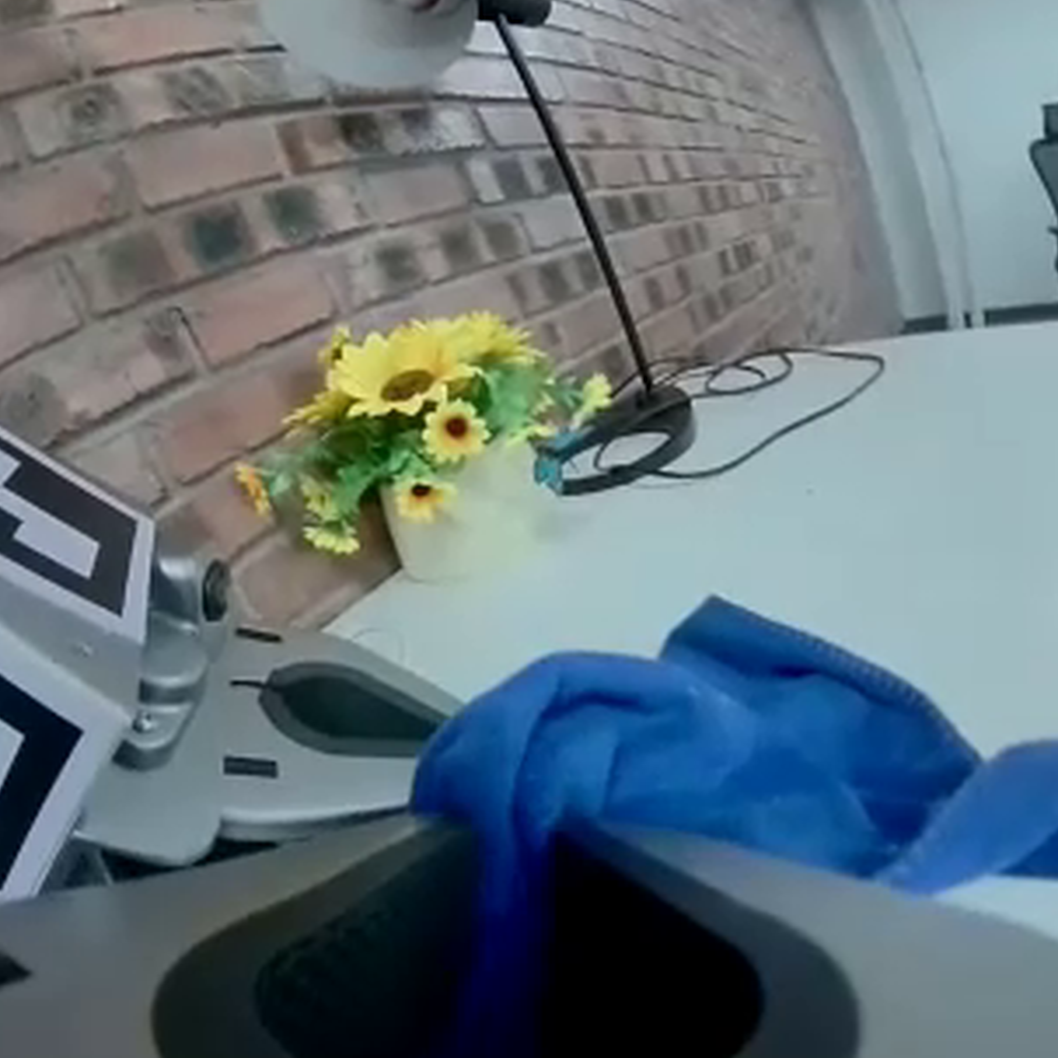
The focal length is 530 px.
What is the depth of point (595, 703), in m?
0.11
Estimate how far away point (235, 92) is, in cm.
30.1
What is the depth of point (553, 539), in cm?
36.3
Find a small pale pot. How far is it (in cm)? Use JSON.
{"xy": [494, 525], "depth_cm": 34.1}
